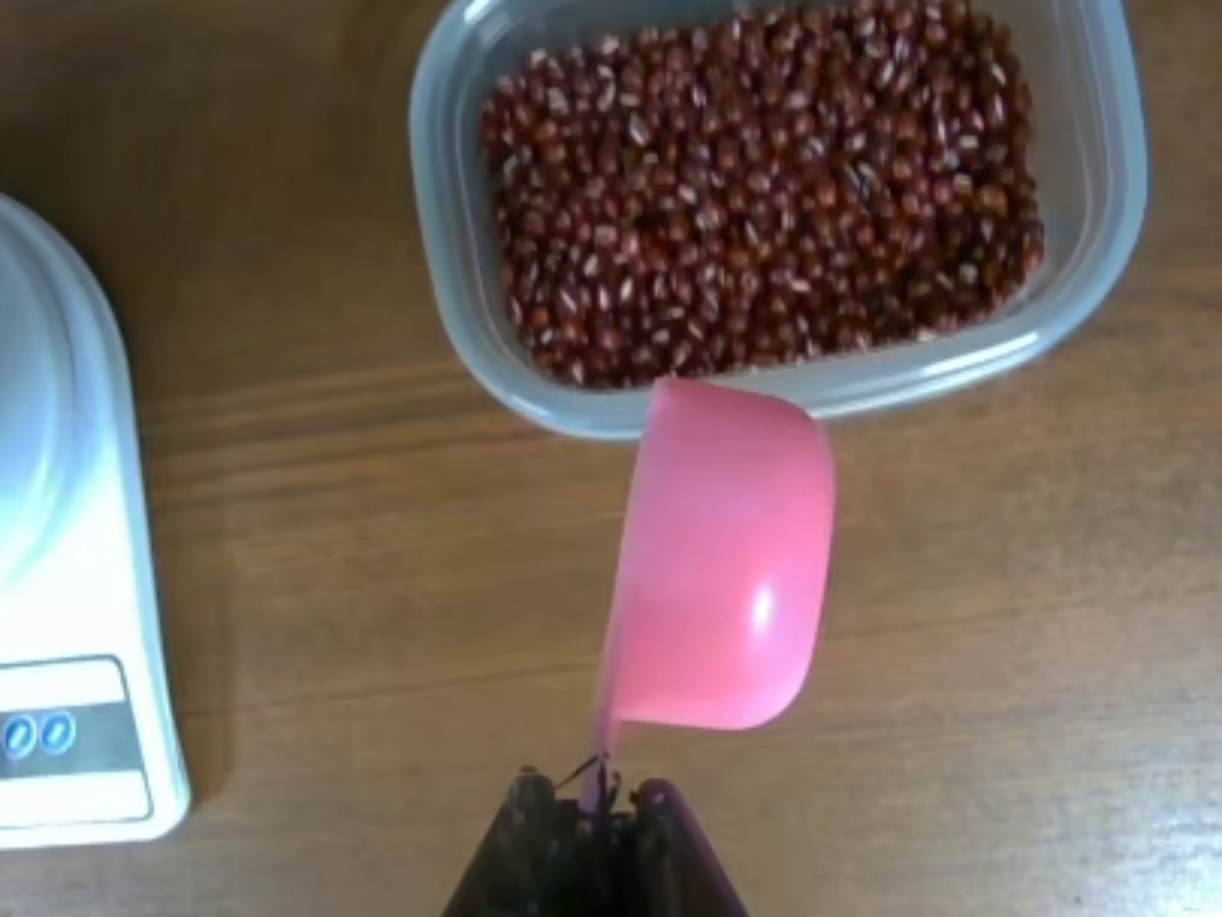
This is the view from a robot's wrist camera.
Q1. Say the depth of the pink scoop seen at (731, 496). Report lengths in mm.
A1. around 109 mm

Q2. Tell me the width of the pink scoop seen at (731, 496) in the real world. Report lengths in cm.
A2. around 2.3 cm

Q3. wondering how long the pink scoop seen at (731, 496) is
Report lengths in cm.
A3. around 3.9 cm

